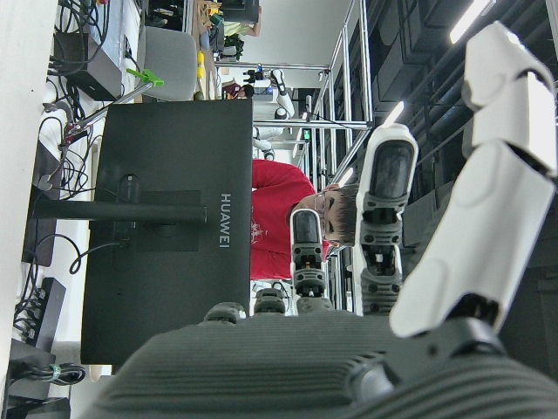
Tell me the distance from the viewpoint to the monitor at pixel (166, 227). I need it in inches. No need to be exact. 31 in.
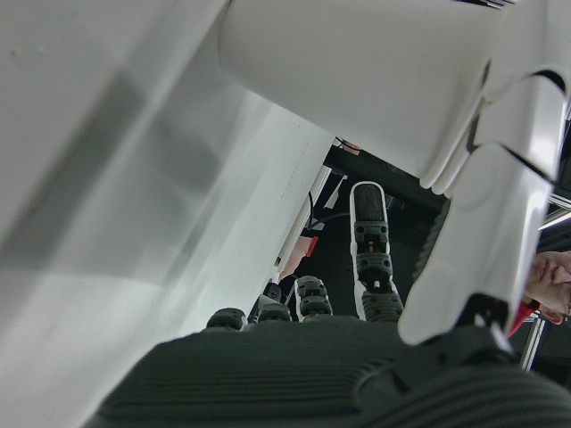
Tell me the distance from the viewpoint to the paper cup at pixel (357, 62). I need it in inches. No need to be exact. 6 in.
